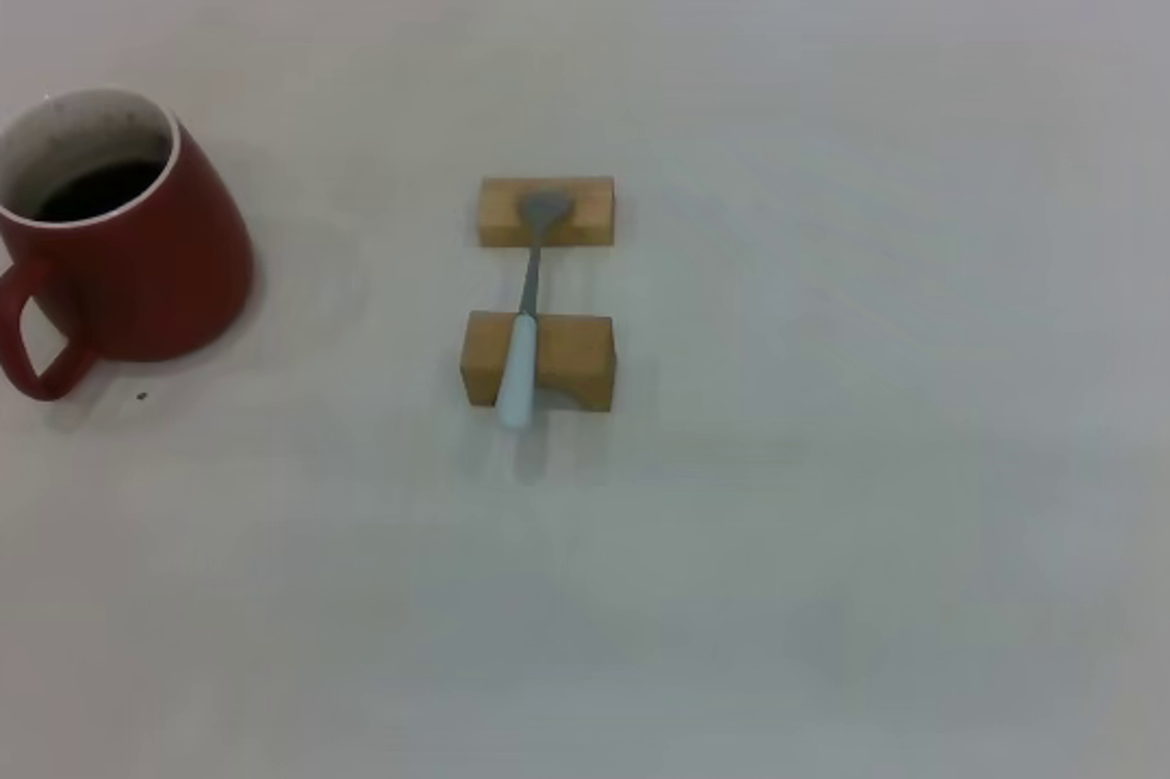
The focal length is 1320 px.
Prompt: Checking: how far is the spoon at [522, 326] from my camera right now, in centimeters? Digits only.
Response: 54.1

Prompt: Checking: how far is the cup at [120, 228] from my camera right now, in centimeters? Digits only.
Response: 51.4

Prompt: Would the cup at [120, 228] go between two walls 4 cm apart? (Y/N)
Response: N.

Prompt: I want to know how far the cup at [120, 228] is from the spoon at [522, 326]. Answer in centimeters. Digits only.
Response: 15.8

